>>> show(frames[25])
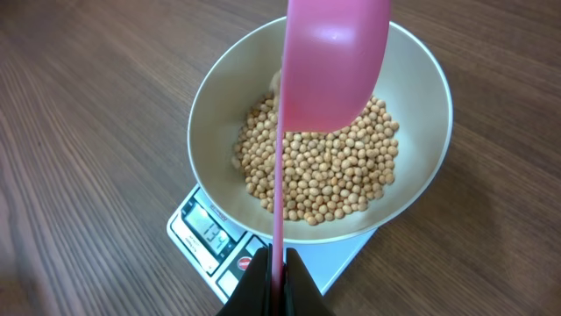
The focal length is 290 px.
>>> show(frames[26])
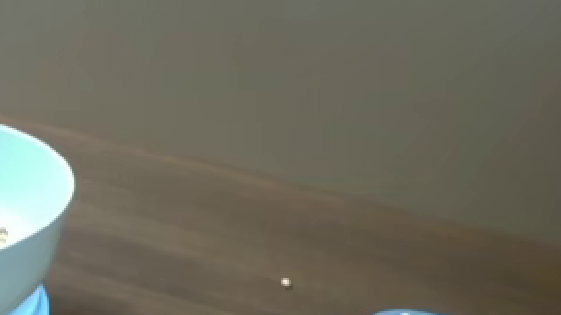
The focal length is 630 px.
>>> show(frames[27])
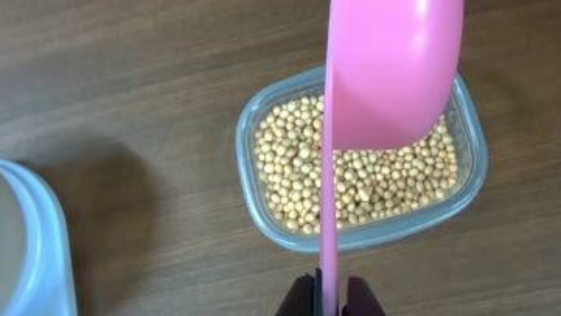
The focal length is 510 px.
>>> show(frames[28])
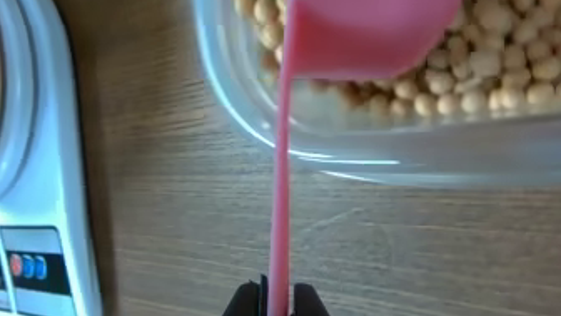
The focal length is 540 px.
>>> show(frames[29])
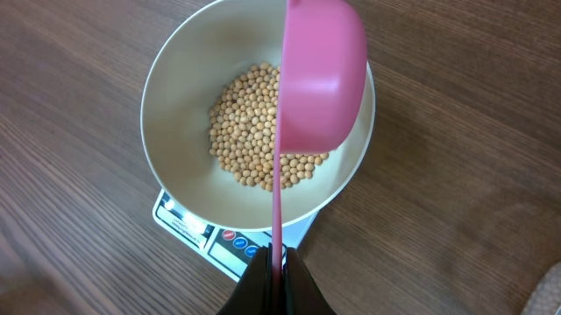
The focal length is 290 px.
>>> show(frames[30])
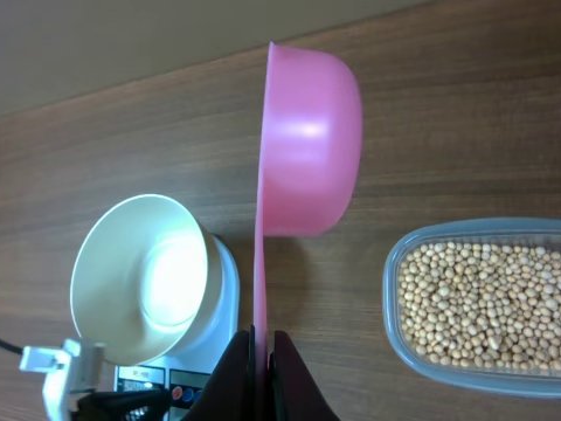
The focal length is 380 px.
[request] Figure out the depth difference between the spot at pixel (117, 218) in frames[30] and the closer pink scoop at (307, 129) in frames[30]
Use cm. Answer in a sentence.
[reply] My estimate is 29.9cm.
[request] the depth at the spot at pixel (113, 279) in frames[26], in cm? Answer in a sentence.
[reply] That's 43.6cm.
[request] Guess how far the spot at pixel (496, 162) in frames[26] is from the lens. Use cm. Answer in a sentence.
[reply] The camera is 60.0cm from the spot at pixel (496, 162) in frames[26].
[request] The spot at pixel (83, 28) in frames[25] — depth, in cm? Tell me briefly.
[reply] Somewhere near 47.1cm.
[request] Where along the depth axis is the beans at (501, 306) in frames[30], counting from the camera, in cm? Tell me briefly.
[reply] 29.8cm from the camera.
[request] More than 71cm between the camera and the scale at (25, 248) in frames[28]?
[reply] no
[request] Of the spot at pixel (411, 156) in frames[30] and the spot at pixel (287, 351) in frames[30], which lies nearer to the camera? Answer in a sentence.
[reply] The closer one is the spot at pixel (287, 351) in frames[30].
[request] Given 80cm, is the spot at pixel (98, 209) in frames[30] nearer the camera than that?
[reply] yes
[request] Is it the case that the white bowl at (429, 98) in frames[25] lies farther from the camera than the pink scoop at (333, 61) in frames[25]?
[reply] yes
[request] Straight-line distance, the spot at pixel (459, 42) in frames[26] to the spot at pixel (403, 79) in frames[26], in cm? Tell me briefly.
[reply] Around 5.9cm.
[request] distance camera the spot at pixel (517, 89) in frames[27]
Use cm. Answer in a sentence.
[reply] It's about 38.3cm away.
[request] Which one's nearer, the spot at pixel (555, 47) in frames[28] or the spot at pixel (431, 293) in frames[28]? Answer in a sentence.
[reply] The closer one is the spot at pixel (555, 47) in frames[28].
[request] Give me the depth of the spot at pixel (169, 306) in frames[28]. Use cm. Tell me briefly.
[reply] Roughly 27.3cm from the viewpoint.
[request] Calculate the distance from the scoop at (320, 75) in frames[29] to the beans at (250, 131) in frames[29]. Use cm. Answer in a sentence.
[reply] It's about 15.2cm.
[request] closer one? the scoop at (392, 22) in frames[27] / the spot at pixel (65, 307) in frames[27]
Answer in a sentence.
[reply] That's the scoop at (392, 22) in frames[27].
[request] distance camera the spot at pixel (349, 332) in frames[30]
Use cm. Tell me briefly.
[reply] About 37.6cm.
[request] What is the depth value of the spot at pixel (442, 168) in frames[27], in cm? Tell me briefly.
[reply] Around 34.7cm.
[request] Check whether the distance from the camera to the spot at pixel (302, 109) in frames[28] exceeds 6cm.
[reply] yes
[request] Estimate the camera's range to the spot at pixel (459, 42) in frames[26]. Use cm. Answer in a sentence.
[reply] It's about 56.6cm away.
